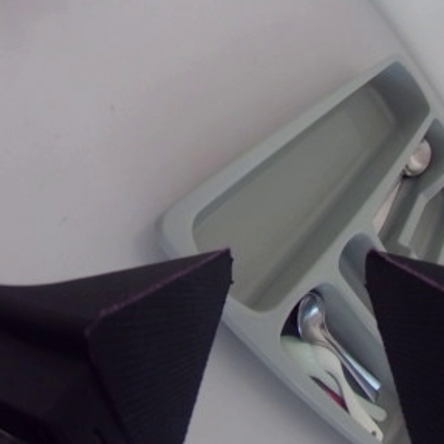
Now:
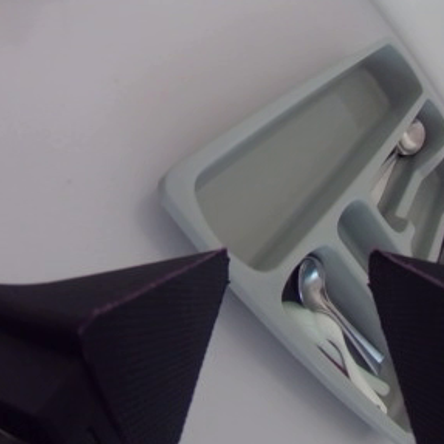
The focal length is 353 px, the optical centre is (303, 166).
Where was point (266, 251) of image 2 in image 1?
[265, 288]
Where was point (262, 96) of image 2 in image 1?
[264, 120]
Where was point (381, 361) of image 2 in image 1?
[378, 388]
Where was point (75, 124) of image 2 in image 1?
[69, 155]
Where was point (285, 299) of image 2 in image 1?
[284, 334]
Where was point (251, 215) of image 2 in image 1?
[251, 248]
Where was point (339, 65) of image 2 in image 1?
[345, 88]
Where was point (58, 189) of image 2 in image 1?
[53, 224]
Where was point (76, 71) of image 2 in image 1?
[71, 98]
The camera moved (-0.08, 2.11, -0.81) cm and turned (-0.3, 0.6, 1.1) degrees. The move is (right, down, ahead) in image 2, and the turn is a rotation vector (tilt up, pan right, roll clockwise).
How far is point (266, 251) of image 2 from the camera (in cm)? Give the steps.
Match in image 1: (265, 288)
Lens distortion: too large to triangulate
Estimated depth ≈ 23.2 cm
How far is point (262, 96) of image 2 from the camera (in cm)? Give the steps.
Match in image 1: (264, 120)
Lens distortion: small
With the camera's turn undone = (264, 120) rotated by (0.3, -0.6, -1.1) degrees = (259, 119)
Shift in y = 119 - 96 = 23 px
Pixels from centre = 119 - 166 = -47 px
Depth = (focal length * move down - pixels from centre * move ahead) / shift = (353 * 2.11 - (-47) * (-0.81)) / 23 = (744.83 - 38.07) / 23 = 706.76 / 23 = 30.7 cm
